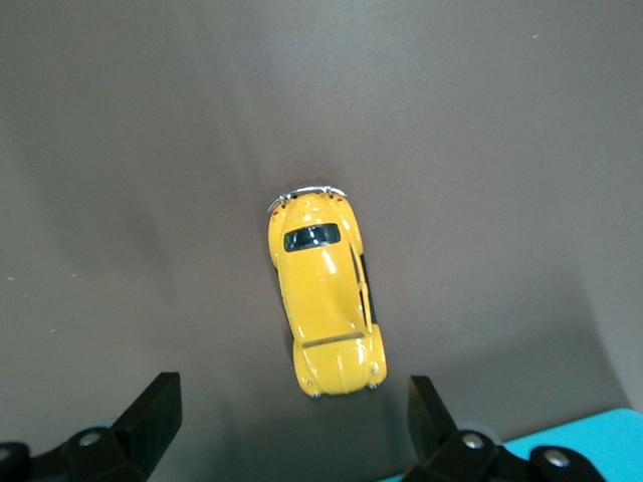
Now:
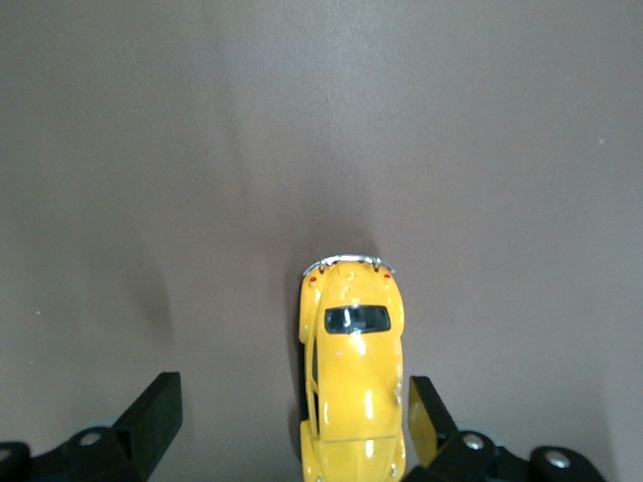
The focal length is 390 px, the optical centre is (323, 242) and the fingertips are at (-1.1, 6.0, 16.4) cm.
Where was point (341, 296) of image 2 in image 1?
[297, 221]
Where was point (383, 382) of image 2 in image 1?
[341, 285]
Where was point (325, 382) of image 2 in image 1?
[292, 289]
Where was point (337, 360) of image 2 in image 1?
[297, 272]
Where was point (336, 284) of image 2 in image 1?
[293, 213]
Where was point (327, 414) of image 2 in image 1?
[297, 318]
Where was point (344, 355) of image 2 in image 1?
[302, 267]
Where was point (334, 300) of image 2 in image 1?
[291, 225]
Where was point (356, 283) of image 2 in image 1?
[310, 209]
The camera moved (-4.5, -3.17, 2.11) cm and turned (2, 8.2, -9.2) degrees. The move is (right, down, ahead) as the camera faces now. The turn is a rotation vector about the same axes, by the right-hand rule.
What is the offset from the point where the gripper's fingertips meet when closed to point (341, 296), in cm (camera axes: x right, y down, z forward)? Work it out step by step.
In image 1: (297, 221)
Lens distortion: small
Without the rotation = (297, 221) rotated by (-2, -8.2, 9.2) degrees = (243, 226)
Parallax in x = 243 - 341 = -98 px
Pixels from centre = 243 - 323 = -80 px
Depth = (focal length · move right - pixels from centre · move ahead) / parallax = (390 · (-4.5) - (-80) · 2.11) / (-98) = (-1755 - (-168.8)) / (-98) = -1586.2 / (-98) = 16.2 cm
Right of the camera = (x - centre x) · depth / focal length = (341 - 323) · 16.2 / 390 = 0.7 cm
Down from the camera = (y - centre y) · depth / focal length = (296 - 242) · 16.2 / 390 = 2.2 cm
Offset = (right, down, depth) - fingertips = (0.7, 2.2, 16.2) - (-1.1, 6.0, 16.4) = (1.8, -3.8, -0.2) cm
Between the fingers? no
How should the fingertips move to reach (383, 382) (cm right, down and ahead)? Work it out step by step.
In image 1: (341, 285)
Lens distortion: small
Without the rotation = (341, 285) rotated by (-2, -8.2, 9.2) degrees = (277, 297)
Parallax in x = 277 - 383 = -106 px
Pixels from centre = 277 - 323 = -46 px
Depth = (focal length · move right - pixels from centre · move ahead) / parallax = (390 · (-4.5) - (-46) · 2.11) / (-106) = (-1755 - (-97.06)) / (-106) = -1657.94 / (-106) = 15.6 cm
Right of the camera = (x - centre x) · depth / focal length = (383 - 323) · 15.6 / 390 = 2.4 cm
Down from the camera = (y - centre y) · depth / focal length = (382 - 242) · 15.6 / 390 = 5.6 cm
Offset = (right, down, depth) - fingertips = (2.4, 5.6, 15.6) - (-1.1, 6.0, 16.4) = (3.5, -0.4, -0.8) cm
Between the fingers? maybe
